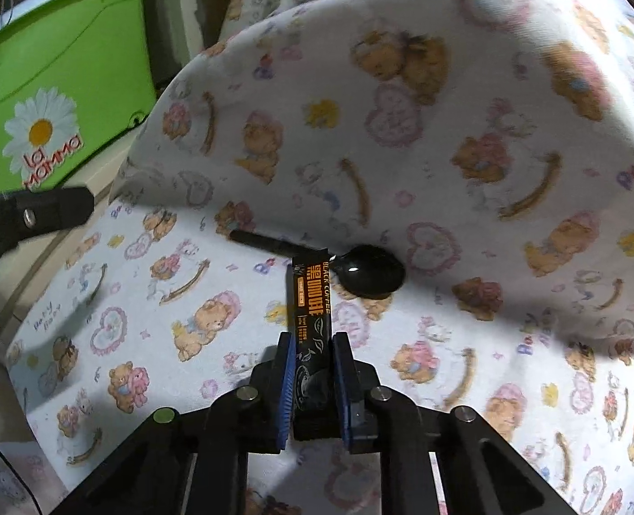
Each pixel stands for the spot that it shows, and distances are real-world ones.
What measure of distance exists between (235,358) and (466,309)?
0.132m

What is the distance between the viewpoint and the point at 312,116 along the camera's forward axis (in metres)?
0.119

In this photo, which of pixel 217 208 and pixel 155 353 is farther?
pixel 217 208

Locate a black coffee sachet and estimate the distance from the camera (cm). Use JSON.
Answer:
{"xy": [312, 299], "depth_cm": 13.5}

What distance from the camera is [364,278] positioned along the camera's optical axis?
15.4 cm

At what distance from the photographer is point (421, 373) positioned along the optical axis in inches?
4.78

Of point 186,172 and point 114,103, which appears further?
point 114,103

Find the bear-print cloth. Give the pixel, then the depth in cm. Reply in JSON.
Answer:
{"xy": [448, 147], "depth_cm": 9.9}

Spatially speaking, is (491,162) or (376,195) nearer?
(491,162)

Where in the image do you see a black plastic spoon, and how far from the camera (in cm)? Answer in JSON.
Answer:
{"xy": [372, 272], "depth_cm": 15.4}

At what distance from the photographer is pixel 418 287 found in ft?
0.503

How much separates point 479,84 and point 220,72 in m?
0.119

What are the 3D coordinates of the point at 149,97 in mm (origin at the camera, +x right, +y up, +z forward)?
(-256, 251, 316)

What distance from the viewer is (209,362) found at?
12.9 centimetres

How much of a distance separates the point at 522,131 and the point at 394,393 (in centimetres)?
10.6

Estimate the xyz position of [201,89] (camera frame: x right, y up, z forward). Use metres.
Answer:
(-0.063, 0.094, 0.122)

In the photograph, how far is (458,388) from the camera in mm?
114

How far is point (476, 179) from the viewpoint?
0.102 meters

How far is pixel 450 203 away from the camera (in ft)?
0.382

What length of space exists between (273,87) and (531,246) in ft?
0.478
